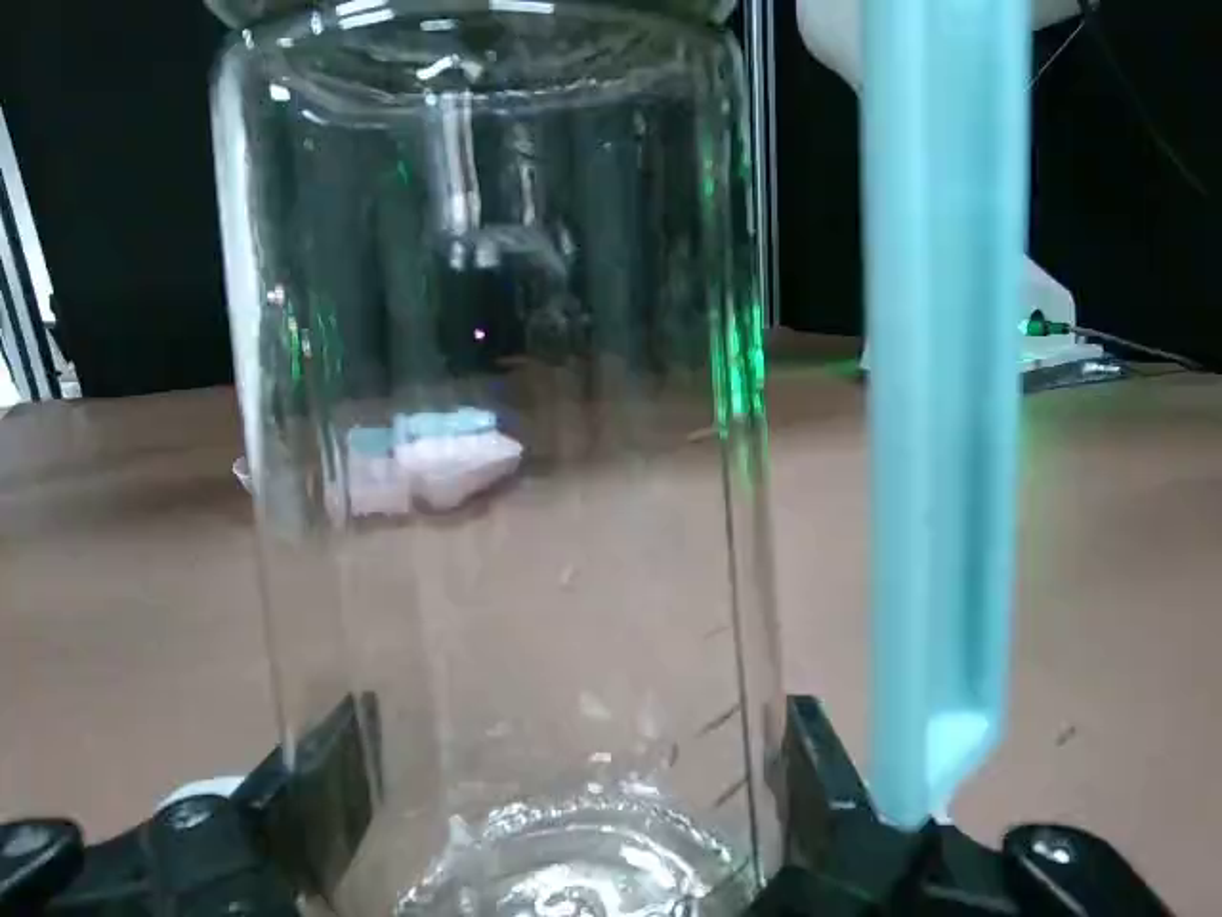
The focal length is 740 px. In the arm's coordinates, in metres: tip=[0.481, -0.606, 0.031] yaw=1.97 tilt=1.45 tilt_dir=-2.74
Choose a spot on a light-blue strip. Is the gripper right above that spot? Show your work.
Light-blue strip: at (936, 383)
Where the gripper would land: (591, 843)
Offset right in the image ≈ 0.055 m
Offset up in the image ≈ -0.048 m (as if seen from straight overhead; perspective puts the point's pixel above the landing spot)
Image right, in the arm's axes = (cos(yaw), sin(yaw)) = (cos(1.97), sin(1.97)) = (-0.389, 0.921)
Image up, in the arm's axes = (-sin(yaw), cos(yaw)) = (-0.921, -0.389)
Move = offset right × image right + offset up × image up = 0.055 × (-0.389, 0.921) + (-0.048) × (-0.921, -0.389) = (0.023, 0.069) m
Target = tip + move = (0.481, -0.606) + (0.023, 0.069) = (0.504, -0.537) m
Distance to move = √(0.023² + 0.069²) = 0.073 m
Lined up (within 0.02 m)? 0.073 ≥ 0.02, so no
